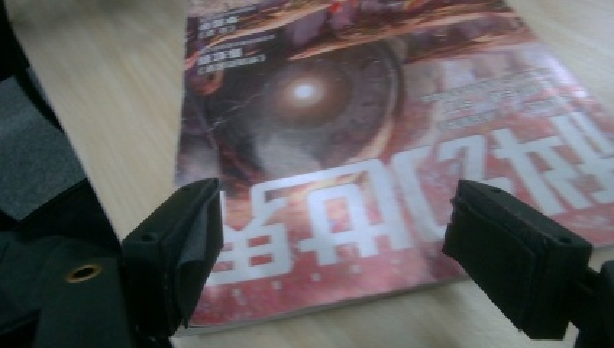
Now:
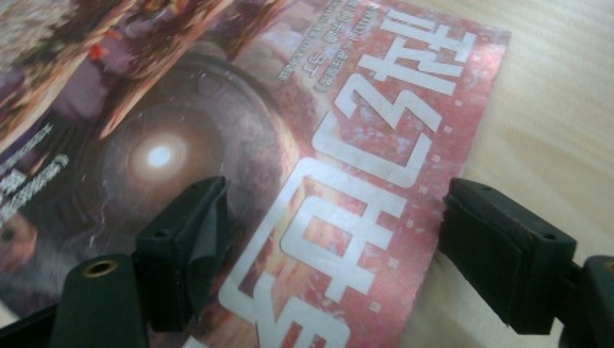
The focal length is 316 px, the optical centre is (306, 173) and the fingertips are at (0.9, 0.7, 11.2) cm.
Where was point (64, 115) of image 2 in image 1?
[285, 34]
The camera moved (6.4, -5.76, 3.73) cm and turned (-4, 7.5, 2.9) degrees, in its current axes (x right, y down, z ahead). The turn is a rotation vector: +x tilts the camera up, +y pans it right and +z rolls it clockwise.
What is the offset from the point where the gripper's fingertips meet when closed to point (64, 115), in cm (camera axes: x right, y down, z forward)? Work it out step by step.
Same point in image 1: (285, 34)
Lens distortion: small
Corrected for the turn = (285, 34) rotated by (4, -7.5, -2.9) degrees = (233, 6)
Shift in x = 233 - 64 = 169 px
Pixels from centre = 233 - 306 = -73 px
Depth = (focal length * move right - pixels from centre * move ahead) / shift = (316 * 6.4 - (-73) * 3.73) / 169 = (2022.4 - (-272.29)) / 169 = 2294.69 / 169 = 13.6 cm
Right of the camera: about -10.6 cm
Down from the camera: about -2.5 cm
Offset = (right, down, depth) - fingertips = (-10.6, -2.5, 13.6) - (0.9, 0.7, 11.2) = (-11.5, -3.2, 2.4) cm
Would closing now pinch that exact spot? no
